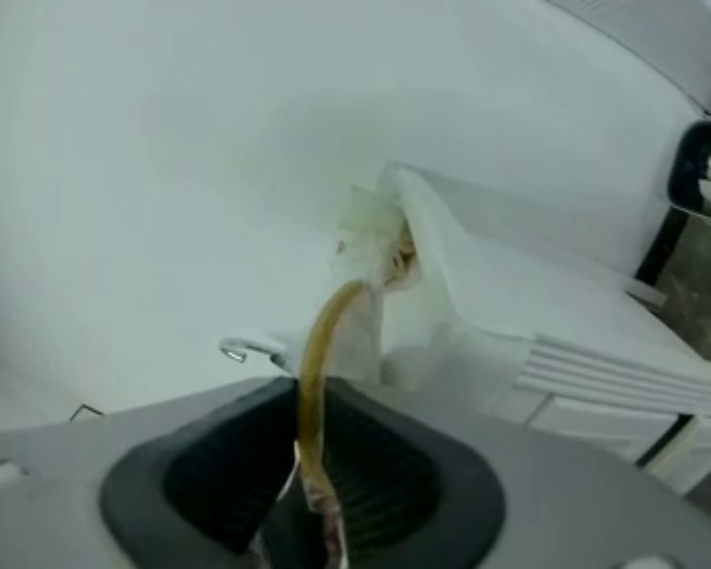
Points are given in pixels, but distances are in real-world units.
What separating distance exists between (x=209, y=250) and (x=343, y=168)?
0.384 metres

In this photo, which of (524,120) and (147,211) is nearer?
(524,120)

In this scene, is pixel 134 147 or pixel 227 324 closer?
pixel 134 147

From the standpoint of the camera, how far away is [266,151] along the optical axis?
1.893 feet

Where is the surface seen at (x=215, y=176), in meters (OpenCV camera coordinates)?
(-0.305, -0.231, 0.606)

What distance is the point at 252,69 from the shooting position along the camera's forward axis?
0.489 metres

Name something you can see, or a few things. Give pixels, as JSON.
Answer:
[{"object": "bag", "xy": [289, 555]}]

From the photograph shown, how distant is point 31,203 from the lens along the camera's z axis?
0.663 metres

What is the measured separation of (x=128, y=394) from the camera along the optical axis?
106.2 cm

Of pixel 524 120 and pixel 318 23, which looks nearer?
pixel 318 23

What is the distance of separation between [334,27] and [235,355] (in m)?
0.698

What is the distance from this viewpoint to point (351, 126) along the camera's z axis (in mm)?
547

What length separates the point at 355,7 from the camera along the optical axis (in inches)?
16.84

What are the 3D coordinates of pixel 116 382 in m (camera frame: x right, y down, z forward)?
(-0.928, 0.432, 1.034)

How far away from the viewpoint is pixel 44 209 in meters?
0.672

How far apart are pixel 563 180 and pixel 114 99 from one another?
40.57 inches

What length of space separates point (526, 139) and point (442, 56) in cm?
23.2

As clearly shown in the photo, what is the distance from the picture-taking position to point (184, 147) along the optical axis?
0.573 metres
